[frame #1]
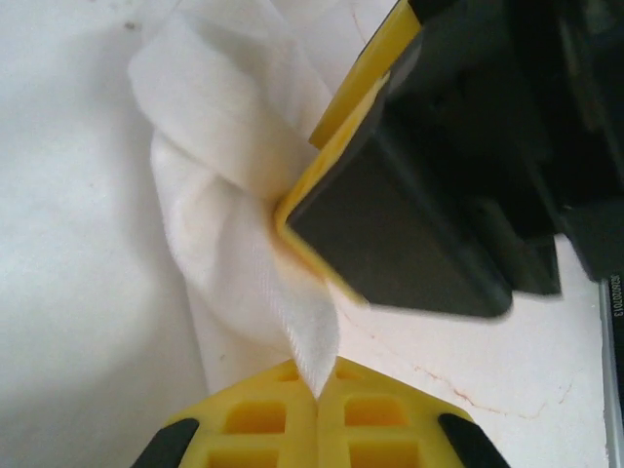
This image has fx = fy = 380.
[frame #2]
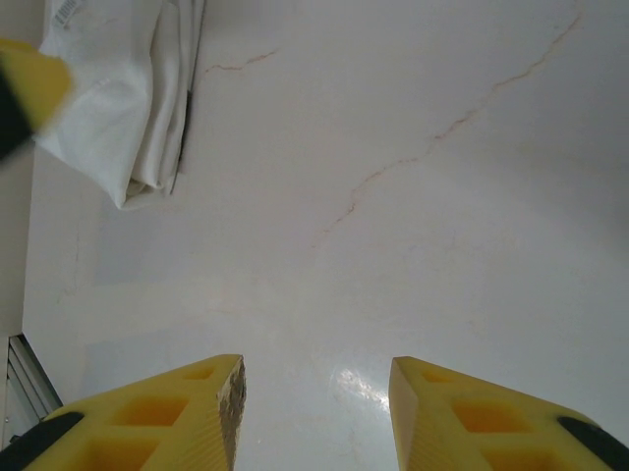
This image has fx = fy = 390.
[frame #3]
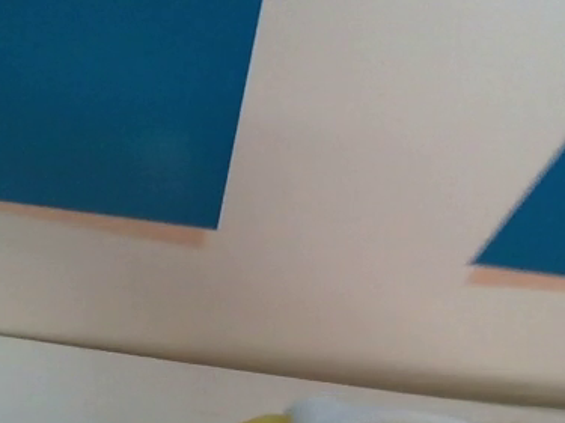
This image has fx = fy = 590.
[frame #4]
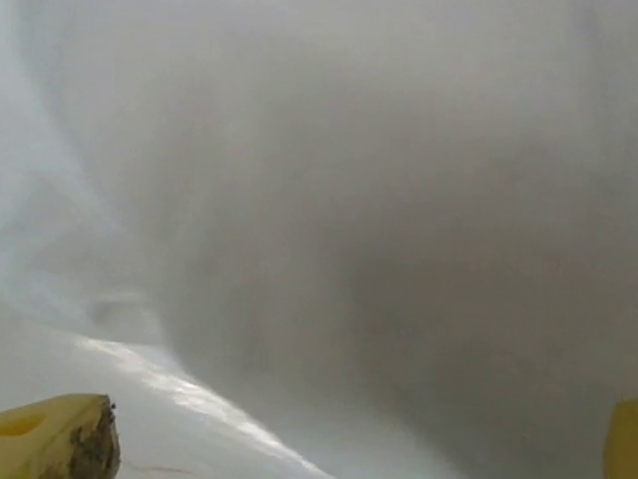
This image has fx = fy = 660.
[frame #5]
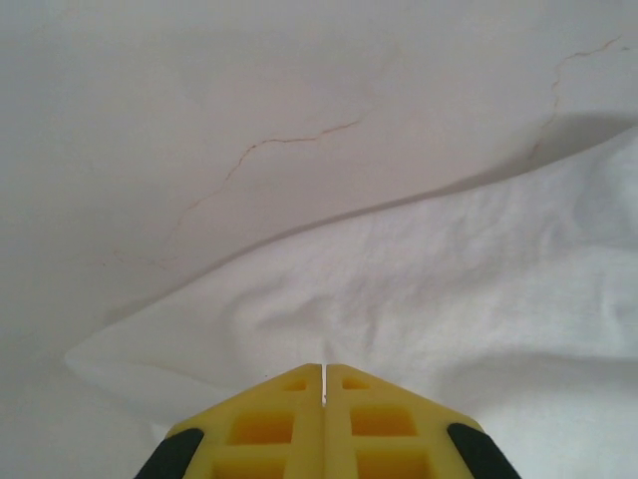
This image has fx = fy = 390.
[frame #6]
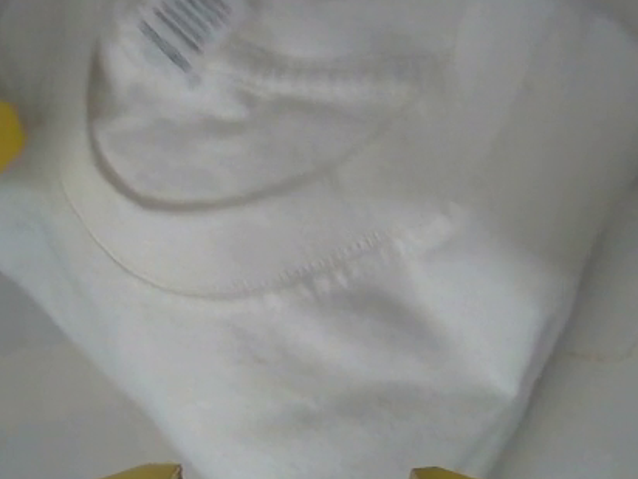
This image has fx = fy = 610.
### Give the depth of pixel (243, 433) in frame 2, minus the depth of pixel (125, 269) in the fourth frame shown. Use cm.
4.3 cm

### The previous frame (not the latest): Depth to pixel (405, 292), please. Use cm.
21.3 cm

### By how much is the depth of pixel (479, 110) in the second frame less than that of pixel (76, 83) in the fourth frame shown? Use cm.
5.6 cm

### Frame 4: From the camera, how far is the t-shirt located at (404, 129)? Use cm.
17.7 cm

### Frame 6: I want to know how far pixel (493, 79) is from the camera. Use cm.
14.5 cm

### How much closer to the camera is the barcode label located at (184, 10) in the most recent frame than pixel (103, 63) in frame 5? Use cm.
7.4 cm

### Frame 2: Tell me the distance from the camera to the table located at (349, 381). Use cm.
19.0 cm

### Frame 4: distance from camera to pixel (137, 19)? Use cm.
19.8 cm

